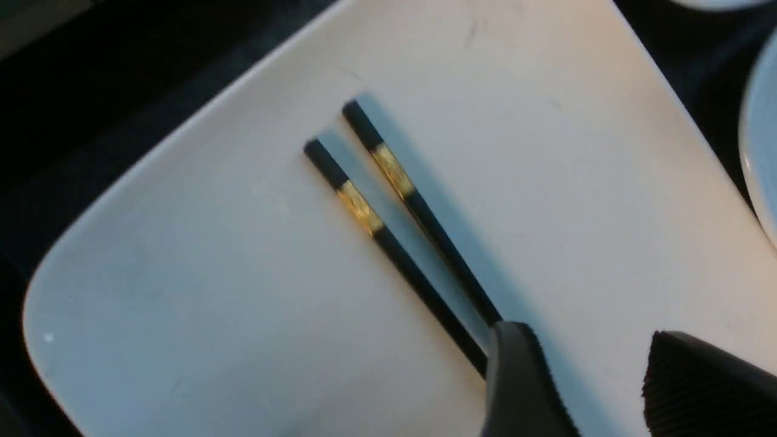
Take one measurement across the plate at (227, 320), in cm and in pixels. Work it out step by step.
Real span ≈ 24.3 cm
Edge pixels: (80, 218), (754, 218)
Span in pixels = 754 - 80 = 674 px
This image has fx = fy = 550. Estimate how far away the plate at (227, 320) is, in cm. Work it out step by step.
Depth = focal length × real span / span in pixels = 550 × 24.3 / 674 = 19.8 cm
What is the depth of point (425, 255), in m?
0.201
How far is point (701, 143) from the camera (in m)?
0.209
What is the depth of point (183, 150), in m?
0.182
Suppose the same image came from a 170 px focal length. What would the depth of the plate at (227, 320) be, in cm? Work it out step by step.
Depth = focal length × real span / span in pixels = 170 × 24.3 / 674 = 6.1 cm
